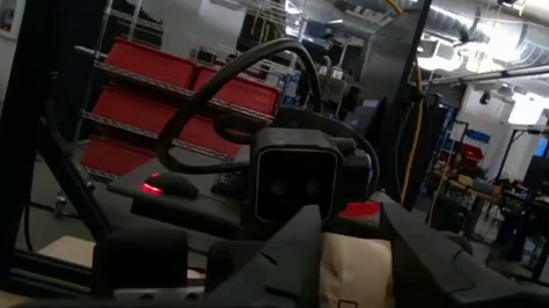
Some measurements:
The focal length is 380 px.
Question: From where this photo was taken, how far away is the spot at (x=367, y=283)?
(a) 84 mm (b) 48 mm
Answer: (a)

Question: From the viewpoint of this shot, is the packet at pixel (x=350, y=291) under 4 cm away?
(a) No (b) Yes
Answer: (a)

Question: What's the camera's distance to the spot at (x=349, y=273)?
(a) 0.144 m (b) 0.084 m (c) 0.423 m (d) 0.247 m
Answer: (b)

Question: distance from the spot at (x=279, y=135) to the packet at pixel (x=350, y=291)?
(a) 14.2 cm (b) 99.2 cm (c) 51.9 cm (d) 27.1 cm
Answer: (a)

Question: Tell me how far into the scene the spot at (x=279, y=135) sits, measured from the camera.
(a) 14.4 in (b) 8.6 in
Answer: (b)

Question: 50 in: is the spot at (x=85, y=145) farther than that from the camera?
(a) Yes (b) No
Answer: (a)

